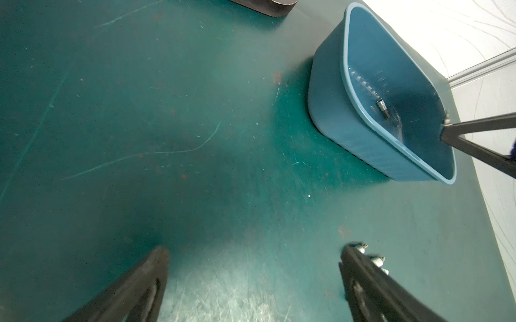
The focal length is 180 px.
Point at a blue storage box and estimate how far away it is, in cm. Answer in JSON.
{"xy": [364, 70], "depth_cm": 28.2}
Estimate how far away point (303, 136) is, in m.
0.21
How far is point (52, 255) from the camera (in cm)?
9.6
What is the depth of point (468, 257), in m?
0.36
